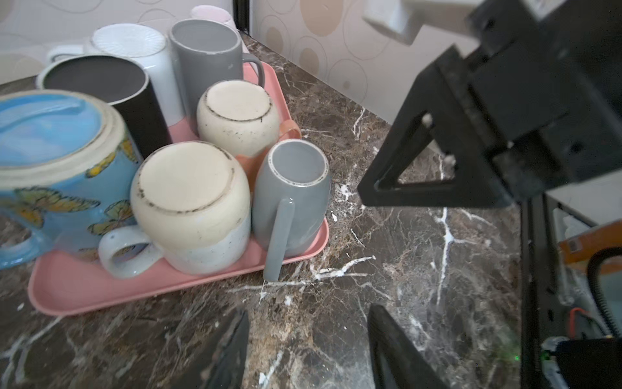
1. Which side of the grey mug near (291, 202), left or right as the camera sees it, would you poke so that it slides closer to the cream mug near (192, 202)?
right
2. Which direction, right or left from the camera's perspective, does the grey mug near (291, 202) travel if someone pushes it directly toward the cream mug near (192, 202)?
left
3. Where should a text box go to avoid covering the pink tray near (100, 289), left or right?
right
